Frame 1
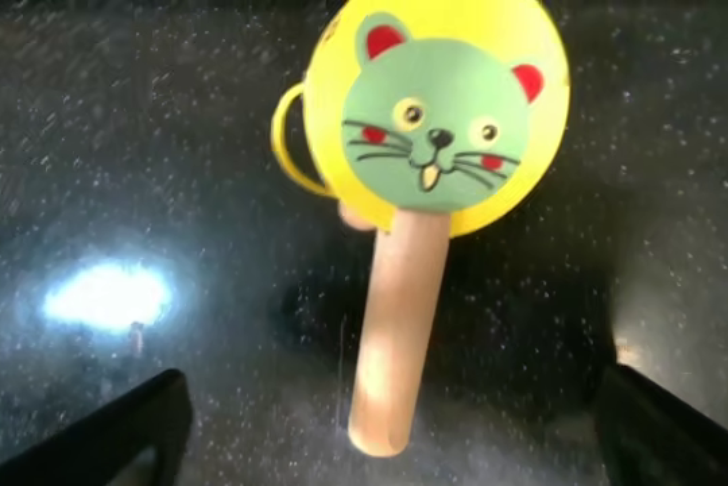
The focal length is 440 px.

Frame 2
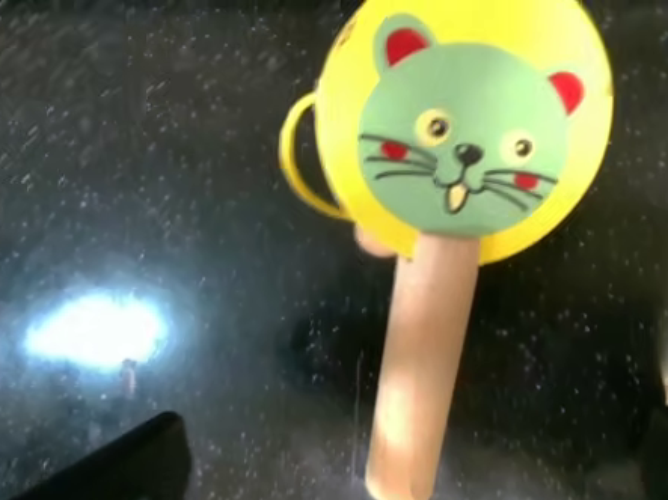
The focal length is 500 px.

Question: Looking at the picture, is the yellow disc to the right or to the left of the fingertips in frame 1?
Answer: right

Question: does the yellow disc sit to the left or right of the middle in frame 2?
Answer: right

